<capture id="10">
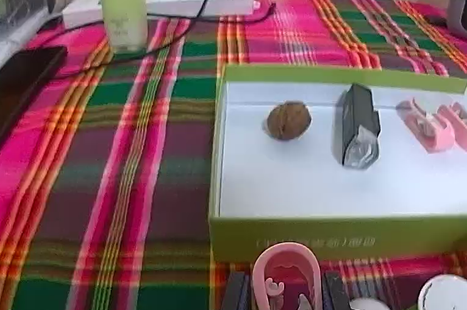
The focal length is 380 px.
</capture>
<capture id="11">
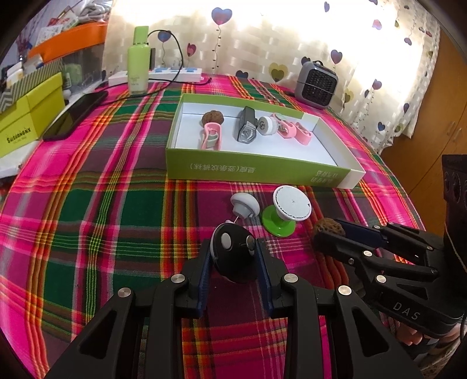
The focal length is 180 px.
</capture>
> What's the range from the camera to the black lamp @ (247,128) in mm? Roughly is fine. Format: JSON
{"estimate_mm": 207}
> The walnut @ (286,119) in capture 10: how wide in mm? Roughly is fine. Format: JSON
{"estimate_mm": 30}
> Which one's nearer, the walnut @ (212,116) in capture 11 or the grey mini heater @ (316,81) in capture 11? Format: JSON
{"estimate": "walnut"}
